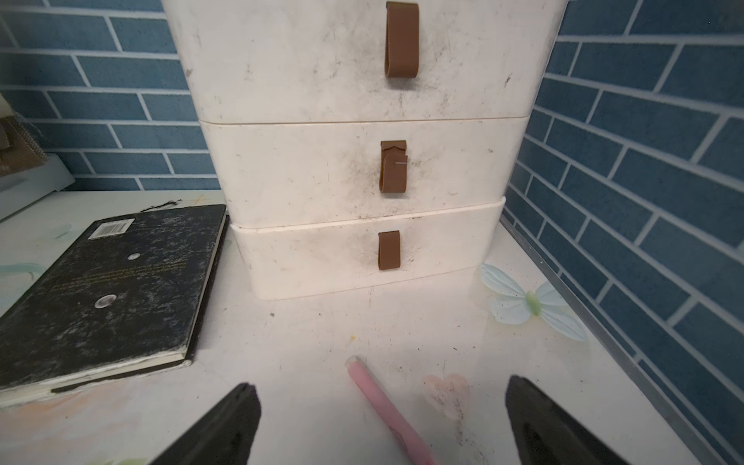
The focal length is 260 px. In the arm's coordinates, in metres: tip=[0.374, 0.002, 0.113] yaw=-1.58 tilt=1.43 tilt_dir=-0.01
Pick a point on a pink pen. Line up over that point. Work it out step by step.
Pink pen: at (412, 443)
Going straight down, the gripper lands: below the picture
Offset right in the picture ≈ 0.026 m
Offset up in the picture ≈ 0.021 m
Picture right, in the arm's axes = (cos(yaw), sin(yaw)) = (cos(-1.58), sin(-1.58)) = (-0.009, -1.000)
Picture up, in the arm's axes = (-sin(yaw), cos(yaw)) = (1.000, -0.009)
Move = offset right * picture right + offset up * picture up = 0.026 * (-0.009, -1.000) + 0.021 * (1.000, -0.009) = (0.021, -0.026) m
Goal = tip + move = (0.374, 0.002) + (0.021, -0.026) = (0.395, -0.024) m
Length of the move = sqrt(0.021^2 + (-0.026)^2) = 0.033 m
Already lined up (within 0.02 m)? 0.033 >= 0.02, so no
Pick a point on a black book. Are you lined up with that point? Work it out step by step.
Black book: at (107, 318)
Going straight down, the gripper lands: below the picture
Offset right in the picture ≈ -0.218 m
Offset up in the picture ≈ 0.089 m
Picture right, in the arm's axes = (cos(yaw), sin(yaw)) = (cos(-1.58), sin(-1.58)) = (-0.009, -1.000)
Picture up, in the arm's axes = (-sin(yaw), cos(yaw)) = (1.000, -0.009)
Move = offset right * picture right + offset up * picture up = -0.218 * (-0.009, -1.000) + 0.089 * (1.000, -0.009) = (0.091, 0.217) m
Goal = tip + move = (0.374, 0.002) + (0.091, 0.217) = (0.465, 0.219) m
Length of the move = sqrt(0.091^2 + 0.217^2) = 0.235 m
Lined up (within 0.02 m)? 0.235 >= 0.02, so no
